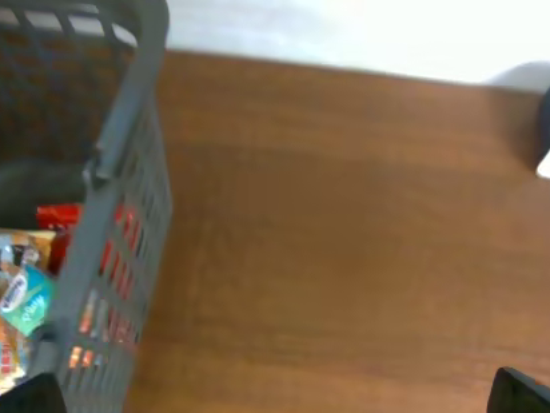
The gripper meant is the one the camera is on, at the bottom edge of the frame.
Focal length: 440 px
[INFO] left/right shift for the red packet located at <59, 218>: Left by 239 mm
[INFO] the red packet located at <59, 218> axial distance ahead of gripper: 359 mm
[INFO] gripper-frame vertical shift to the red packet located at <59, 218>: Down by 111 mm
